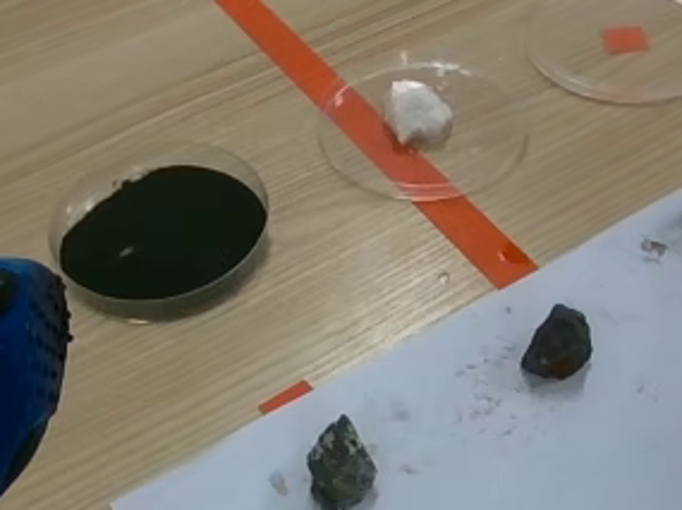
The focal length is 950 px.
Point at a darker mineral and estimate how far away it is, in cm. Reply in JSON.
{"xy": [561, 345], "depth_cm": 32.3}
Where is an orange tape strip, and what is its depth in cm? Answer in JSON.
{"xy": [460, 221], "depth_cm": 38.4}
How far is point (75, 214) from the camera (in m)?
0.396
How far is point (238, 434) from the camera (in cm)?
32.4
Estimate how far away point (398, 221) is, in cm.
38.6
